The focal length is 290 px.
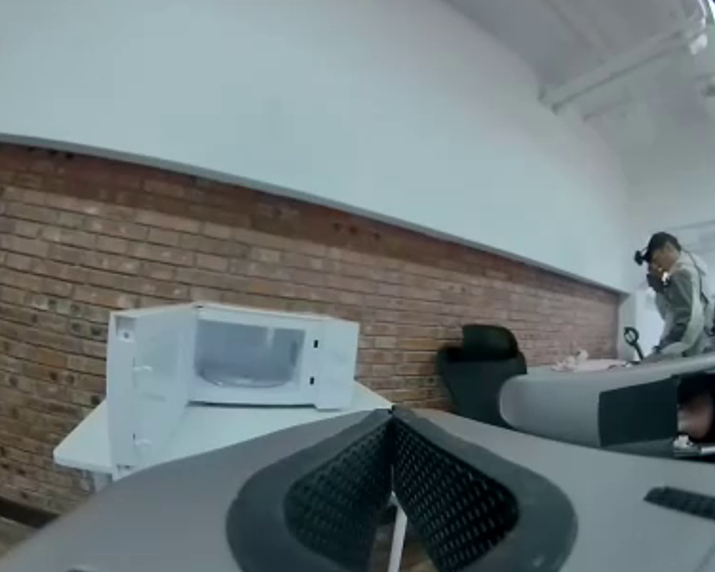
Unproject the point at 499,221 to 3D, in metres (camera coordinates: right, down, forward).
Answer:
(0.750, -0.339, 1.391)

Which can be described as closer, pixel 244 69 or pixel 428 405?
pixel 244 69

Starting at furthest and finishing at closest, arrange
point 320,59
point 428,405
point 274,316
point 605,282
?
point 605,282 > point 428,405 > point 320,59 > point 274,316

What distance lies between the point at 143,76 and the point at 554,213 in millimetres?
2289

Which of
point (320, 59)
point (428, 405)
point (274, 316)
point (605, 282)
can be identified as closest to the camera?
point (274, 316)

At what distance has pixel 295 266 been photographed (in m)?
1.120

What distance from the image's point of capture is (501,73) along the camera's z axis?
151.9cm

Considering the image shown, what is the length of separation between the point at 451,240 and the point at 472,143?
0.559 m

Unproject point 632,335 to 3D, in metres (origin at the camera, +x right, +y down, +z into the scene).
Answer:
(2.684, 0.540, 2.126)

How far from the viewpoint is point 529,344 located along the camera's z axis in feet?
5.545

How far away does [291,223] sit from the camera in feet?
3.667

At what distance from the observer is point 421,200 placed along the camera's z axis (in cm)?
118.8

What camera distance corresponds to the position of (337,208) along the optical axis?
1.097 meters

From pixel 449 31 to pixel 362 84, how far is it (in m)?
0.920

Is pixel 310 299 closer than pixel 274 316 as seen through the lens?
No

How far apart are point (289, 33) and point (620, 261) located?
3200mm

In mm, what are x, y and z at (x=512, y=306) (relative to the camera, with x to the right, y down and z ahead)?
(946, 139, 1619)

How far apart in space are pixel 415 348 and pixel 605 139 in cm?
322.0

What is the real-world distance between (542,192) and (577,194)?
0.553 meters

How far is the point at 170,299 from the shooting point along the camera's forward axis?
0.944 m

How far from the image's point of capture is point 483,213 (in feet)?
4.406

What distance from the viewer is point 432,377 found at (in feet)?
4.460

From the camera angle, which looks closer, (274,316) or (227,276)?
(274,316)
